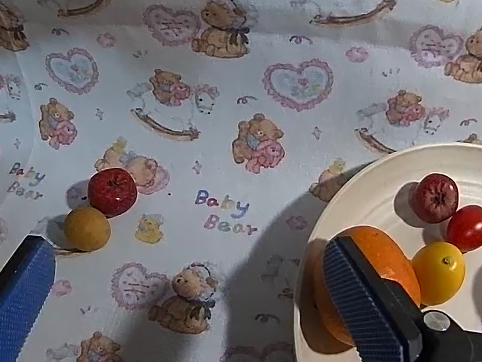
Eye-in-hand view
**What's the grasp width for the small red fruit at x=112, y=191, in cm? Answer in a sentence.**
Edge to edge, the small red fruit at x=112, y=191 spans 2.8 centimeters.

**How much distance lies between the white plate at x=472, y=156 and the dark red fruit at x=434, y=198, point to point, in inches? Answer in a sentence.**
The actual distance between the white plate at x=472, y=156 and the dark red fruit at x=434, y=198 is close to 1.7 inches.

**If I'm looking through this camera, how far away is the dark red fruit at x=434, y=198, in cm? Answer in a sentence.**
Seen from the camera, the dark red fruit at x=434, y=198 lies at a depth of 16.6 centimeters.

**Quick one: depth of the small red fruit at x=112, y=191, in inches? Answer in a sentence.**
Measured from the camera, the small red fruit at x=112, y=191 is 7.9 inches away.

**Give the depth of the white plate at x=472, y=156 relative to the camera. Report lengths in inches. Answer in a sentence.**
Seen from the camera, the white plate at x=472, y=156 lies at a depth of 7.0 inches.

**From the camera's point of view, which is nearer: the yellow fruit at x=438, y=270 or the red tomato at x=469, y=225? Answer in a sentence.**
Of the yellow fruit at x=438, y=270 and the red tomato at x=469, y=225, the camera is closer to the yellow fruit.

